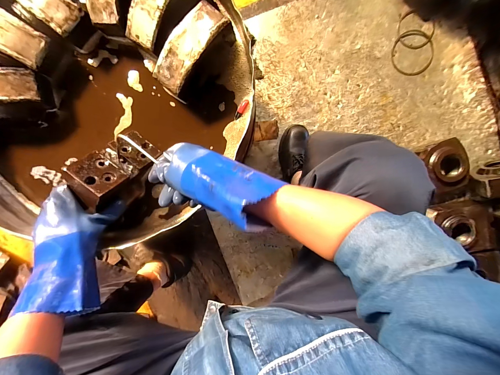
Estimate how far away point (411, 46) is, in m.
0.741
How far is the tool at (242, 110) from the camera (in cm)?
46.0
